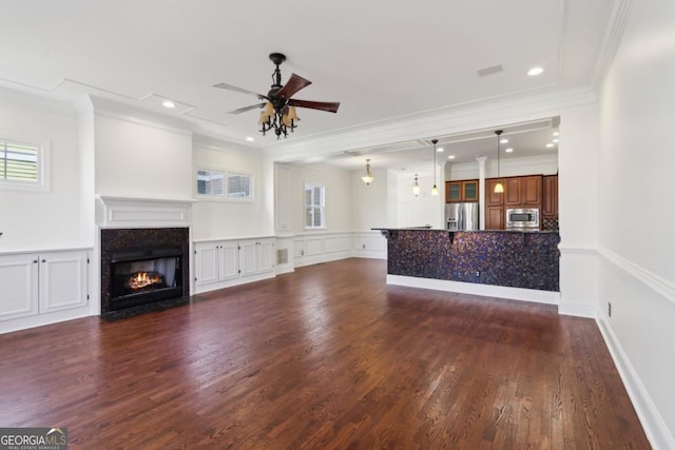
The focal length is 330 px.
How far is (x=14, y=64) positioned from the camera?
3561 mm

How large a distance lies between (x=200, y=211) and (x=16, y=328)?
10.4 ft

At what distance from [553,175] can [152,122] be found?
334 inches

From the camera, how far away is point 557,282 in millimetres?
4867

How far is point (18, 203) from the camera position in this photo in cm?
429

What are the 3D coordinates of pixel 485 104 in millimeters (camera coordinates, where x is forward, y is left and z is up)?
(4758, -2140, 1736)

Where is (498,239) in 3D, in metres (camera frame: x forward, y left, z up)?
(5.36, -2.61, -0.24)

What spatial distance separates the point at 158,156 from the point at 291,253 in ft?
12.8

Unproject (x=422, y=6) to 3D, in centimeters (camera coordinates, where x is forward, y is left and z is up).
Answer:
(259, -67, 171)

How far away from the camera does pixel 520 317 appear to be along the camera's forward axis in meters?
4.26

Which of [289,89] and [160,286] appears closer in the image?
[289,89]

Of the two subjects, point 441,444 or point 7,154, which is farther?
point 7,154

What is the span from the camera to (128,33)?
2.95 metres

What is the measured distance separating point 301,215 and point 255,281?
2815mm

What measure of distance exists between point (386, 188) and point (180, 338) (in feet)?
26.0

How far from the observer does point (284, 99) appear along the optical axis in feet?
10.6

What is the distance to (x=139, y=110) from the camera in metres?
4.95

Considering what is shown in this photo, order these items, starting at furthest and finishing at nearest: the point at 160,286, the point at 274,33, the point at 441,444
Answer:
the point at 160,286 > the point at 274,33 > the point at 441,444

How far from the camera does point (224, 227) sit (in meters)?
6.87

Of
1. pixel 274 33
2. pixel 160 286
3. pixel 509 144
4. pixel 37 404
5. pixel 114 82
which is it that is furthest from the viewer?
pixel 509 144

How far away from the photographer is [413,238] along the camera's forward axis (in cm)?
624

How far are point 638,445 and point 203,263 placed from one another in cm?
579

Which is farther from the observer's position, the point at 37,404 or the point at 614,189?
the point at 614,189
